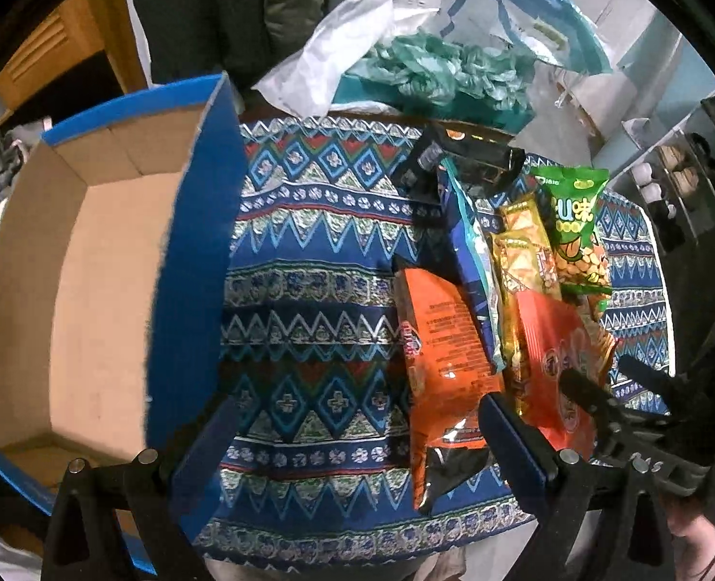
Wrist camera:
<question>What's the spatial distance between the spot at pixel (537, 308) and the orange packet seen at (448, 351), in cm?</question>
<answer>9.3 centimeters</answer>
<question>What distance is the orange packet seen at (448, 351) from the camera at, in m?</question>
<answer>0.171 meters</answer>
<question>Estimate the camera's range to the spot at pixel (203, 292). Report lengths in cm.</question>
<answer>16.8 centimeters</answer>
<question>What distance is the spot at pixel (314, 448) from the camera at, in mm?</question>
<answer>185 millimeters</answer>
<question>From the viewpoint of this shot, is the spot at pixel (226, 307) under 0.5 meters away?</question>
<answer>Yes</answer>
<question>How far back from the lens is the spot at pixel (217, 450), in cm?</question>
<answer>8.0 centimeters</answer>
